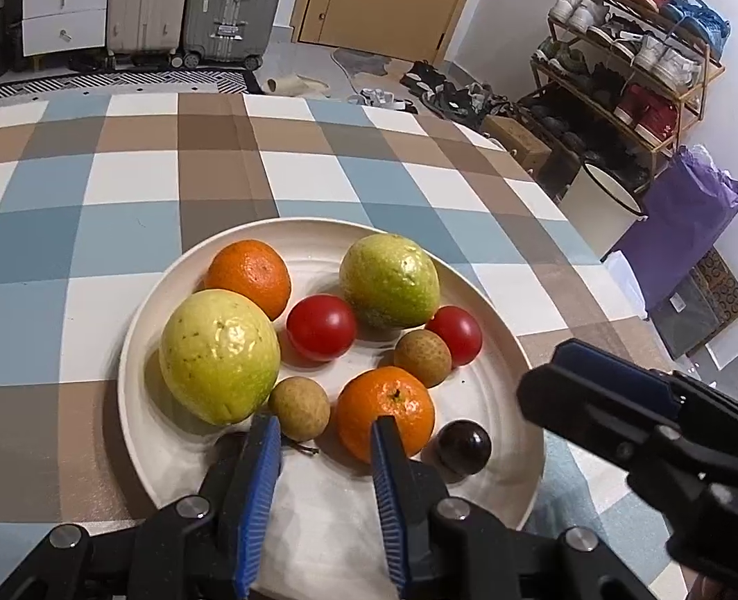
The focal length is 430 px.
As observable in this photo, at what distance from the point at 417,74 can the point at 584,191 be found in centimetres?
111.4

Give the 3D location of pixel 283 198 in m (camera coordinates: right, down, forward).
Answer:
(-0.058, -0.070, 0.284)

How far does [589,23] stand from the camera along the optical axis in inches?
44.29

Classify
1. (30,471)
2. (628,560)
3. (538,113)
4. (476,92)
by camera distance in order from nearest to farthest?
(30,471), (628,560), (538,113), (476,92)

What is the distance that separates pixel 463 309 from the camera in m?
0.243

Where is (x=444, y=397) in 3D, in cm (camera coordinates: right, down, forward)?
(4.0, 5.0, 21.5)

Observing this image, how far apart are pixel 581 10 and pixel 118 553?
173.8 cm

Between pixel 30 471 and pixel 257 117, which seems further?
pixel 257 117

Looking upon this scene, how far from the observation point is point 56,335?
164 mm

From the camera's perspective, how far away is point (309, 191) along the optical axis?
30.0 centimetres

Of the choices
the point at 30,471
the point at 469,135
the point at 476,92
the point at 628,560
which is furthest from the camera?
the point at 476,92

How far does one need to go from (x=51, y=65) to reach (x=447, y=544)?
1894 millimetres

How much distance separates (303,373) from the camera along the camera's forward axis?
19.6cm

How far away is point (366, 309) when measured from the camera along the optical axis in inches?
8.12

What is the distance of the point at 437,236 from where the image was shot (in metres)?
0.314

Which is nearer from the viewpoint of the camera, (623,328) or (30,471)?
(30,471)

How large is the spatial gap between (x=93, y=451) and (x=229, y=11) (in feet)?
5.316

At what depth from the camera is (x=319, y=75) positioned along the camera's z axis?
163.7 centimetres

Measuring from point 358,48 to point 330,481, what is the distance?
93.76 inches

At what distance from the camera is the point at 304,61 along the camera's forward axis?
5.617 feet

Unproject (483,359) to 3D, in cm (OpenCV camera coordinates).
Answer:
(6.5, 3.3, 23.4)

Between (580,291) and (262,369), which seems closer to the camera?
(262,369)

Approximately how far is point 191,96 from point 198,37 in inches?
51.80
